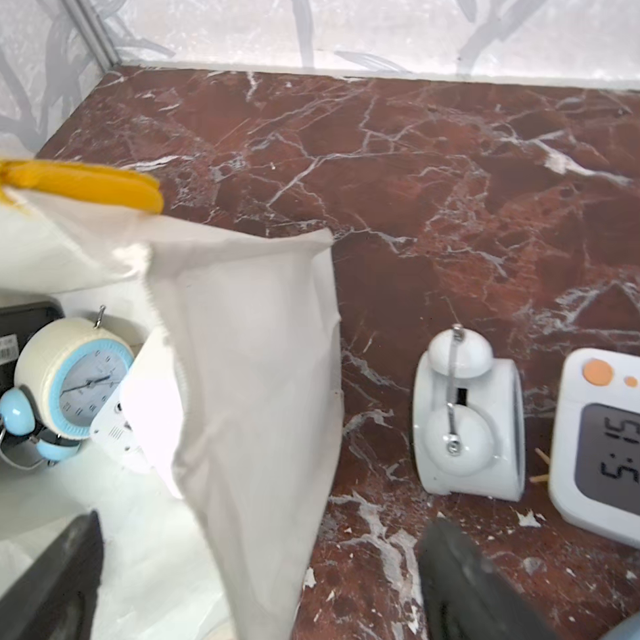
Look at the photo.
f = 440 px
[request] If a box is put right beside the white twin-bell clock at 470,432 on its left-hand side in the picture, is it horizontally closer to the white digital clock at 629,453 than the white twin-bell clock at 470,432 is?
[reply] no
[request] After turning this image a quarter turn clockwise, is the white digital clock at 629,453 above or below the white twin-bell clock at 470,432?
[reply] below
